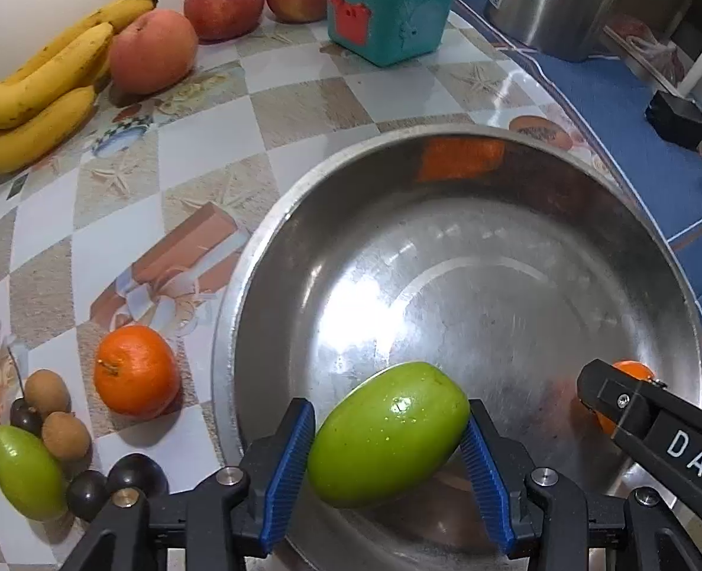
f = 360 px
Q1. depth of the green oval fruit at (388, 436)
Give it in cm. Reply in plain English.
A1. Along the camera's viewing axis, the green oval fruit at (388, 436) is 9.1 centimeters out.

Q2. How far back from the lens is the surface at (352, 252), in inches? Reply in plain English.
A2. From the viewpoint of this photo, the surface at (352, 252) is 6.7 inches away.

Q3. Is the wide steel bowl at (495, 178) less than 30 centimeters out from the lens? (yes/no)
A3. Yes.

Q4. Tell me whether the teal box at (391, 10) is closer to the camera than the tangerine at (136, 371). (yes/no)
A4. No.

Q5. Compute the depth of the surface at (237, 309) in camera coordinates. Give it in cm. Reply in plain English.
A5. In camera coordinates, the surface at (237, 309) has a depth of 13.0 centimeters.

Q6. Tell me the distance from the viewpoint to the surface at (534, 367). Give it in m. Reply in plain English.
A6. The camera is separated from the surface at (534, 367) by 0.153 meters.

